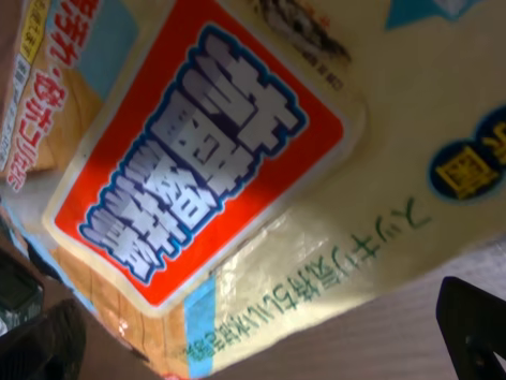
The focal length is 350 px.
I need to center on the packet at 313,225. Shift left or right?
right
